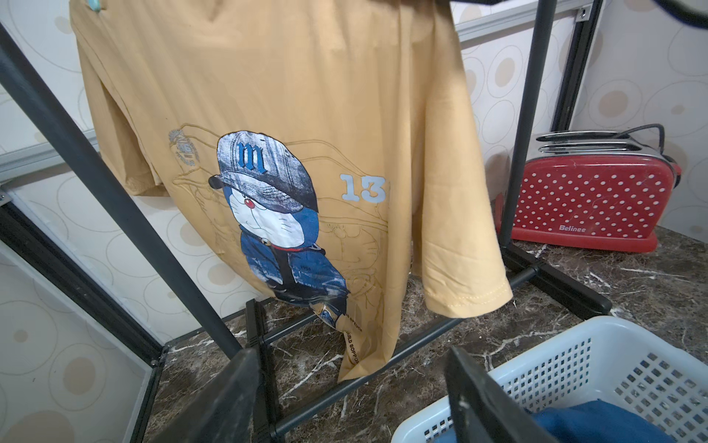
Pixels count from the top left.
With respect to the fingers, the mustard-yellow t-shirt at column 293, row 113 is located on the left.
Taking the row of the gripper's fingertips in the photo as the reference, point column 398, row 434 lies below it.
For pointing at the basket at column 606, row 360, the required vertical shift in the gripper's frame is down.
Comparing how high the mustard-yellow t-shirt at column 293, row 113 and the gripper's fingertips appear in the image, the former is higher.
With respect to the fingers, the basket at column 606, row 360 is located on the right.
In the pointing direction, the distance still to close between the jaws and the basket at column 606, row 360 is 15 centimetres.
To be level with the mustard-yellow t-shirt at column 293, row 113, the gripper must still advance 19 centimetres.
